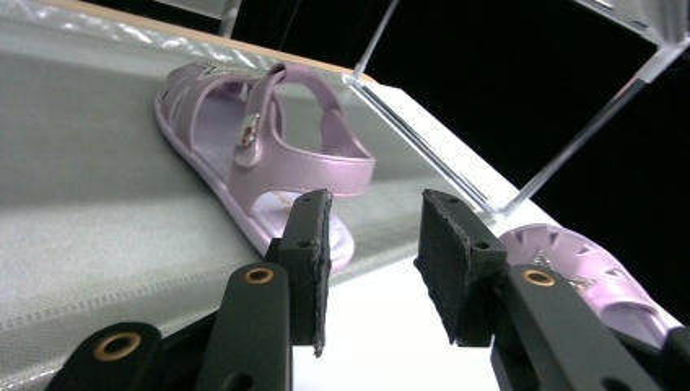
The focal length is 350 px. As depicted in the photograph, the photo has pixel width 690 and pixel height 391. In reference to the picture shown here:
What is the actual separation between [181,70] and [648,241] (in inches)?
47.95

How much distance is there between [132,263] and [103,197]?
0.127 feet

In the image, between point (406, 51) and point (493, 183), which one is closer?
point (493, 183)

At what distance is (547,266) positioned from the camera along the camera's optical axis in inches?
8.17

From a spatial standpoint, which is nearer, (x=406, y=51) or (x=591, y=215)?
(x=591, y=215)

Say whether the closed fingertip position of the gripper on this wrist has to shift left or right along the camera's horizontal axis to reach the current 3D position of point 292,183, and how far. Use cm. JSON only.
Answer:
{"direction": "left", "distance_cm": 3.2}

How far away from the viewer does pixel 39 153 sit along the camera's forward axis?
0.161m

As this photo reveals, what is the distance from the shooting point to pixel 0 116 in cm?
16.6

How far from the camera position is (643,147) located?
3.110 feet

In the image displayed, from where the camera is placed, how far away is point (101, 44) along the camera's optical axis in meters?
0.247

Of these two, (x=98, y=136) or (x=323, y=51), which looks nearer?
(x=98, y=136)

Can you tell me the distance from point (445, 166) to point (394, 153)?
0.075 meters

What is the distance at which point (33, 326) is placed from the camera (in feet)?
0.366

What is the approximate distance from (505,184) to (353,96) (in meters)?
0.216

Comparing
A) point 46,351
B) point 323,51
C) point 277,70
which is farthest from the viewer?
point 323,51

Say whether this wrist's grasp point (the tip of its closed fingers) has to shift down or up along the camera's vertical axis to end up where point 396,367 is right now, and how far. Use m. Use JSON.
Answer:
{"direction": "down", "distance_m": 0.076}

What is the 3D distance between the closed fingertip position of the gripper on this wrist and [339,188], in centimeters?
4.1

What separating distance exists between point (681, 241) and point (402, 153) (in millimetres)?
1015

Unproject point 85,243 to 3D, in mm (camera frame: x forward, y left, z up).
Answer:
(140, 104, -19)

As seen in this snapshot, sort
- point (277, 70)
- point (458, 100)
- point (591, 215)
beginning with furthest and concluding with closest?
point (458, 100) > point (591, 215) > point (277, 70)

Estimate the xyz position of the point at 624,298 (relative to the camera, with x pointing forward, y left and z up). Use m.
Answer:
(0.192, -0.153, -0.056)

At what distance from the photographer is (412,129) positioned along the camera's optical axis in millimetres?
417

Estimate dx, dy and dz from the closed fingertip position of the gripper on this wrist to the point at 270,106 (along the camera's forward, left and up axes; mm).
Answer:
(45, 43, 47)

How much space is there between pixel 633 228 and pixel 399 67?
3.033 feet

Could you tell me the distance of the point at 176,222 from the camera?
0.551 ft

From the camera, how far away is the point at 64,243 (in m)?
0.136

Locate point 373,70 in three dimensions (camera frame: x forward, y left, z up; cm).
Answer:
(145.6, -11.7, 51.5)
